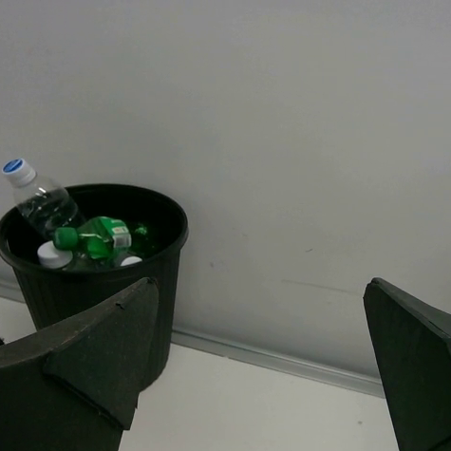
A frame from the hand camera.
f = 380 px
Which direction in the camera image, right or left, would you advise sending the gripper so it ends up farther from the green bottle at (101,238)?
Right

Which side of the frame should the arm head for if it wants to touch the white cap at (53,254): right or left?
Left

